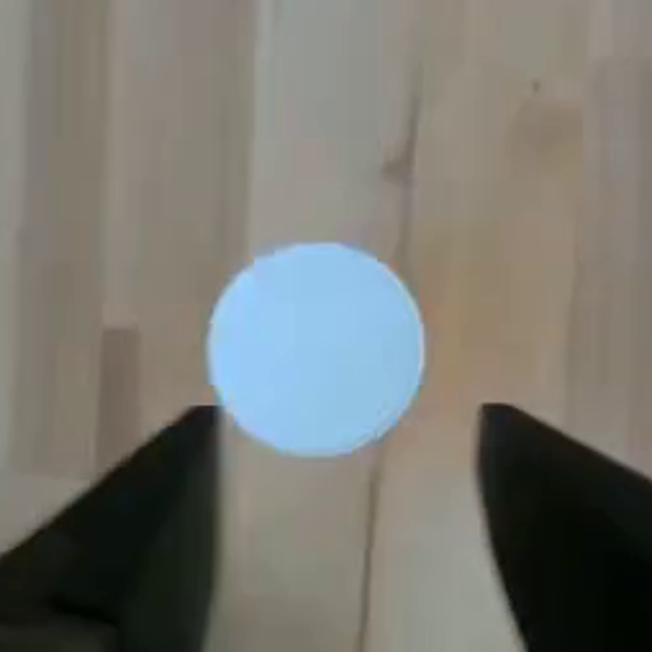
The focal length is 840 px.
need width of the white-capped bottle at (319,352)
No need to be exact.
Somewhere near 45mm.

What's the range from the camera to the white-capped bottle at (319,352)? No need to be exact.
Estimated at 170mm.

